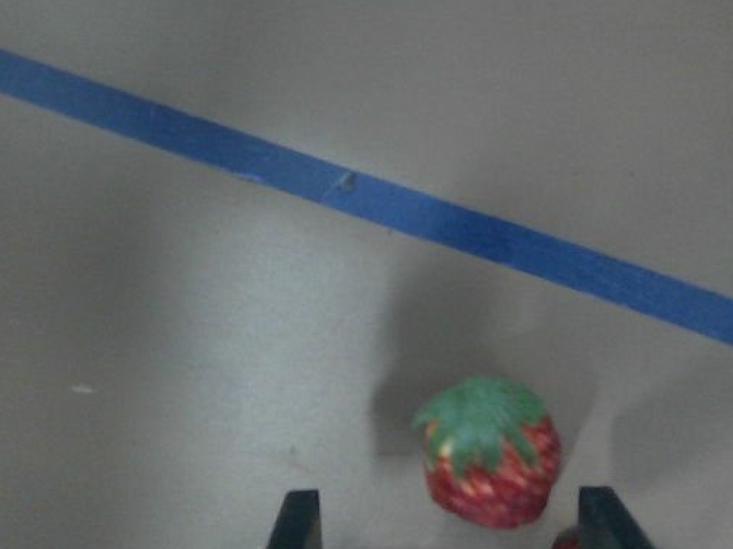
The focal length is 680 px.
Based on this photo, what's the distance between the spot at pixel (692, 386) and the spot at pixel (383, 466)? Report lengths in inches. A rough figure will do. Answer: 3
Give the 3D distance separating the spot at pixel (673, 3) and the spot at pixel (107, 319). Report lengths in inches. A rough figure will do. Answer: 6
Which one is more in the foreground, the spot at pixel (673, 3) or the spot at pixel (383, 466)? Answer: spot at pixel (673, 3)
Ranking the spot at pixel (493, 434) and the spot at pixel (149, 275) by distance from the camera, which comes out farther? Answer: spot at pixel (149, 275)
